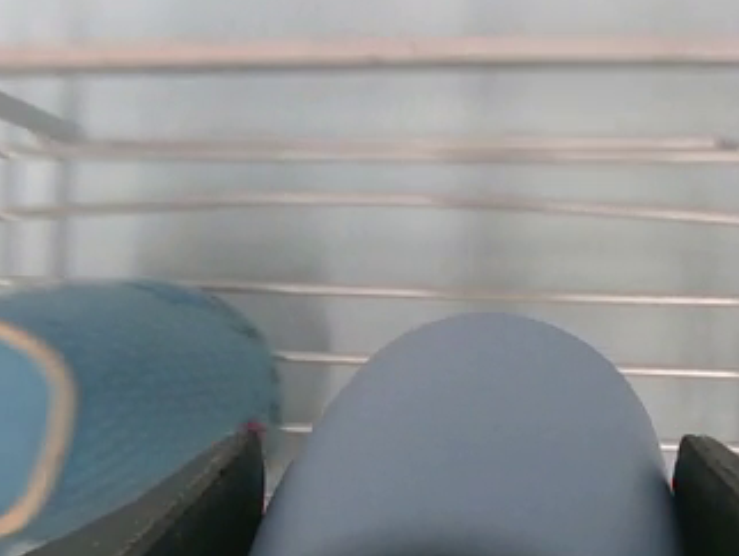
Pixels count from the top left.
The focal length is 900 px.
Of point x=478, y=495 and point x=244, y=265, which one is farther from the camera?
point x=244, y=265
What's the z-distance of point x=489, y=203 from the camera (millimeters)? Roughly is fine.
343
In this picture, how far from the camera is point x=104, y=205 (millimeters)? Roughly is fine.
383
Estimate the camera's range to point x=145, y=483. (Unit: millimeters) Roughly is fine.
236
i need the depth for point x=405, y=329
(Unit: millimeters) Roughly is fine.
348
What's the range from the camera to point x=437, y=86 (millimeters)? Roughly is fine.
356
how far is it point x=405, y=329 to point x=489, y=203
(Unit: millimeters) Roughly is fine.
58
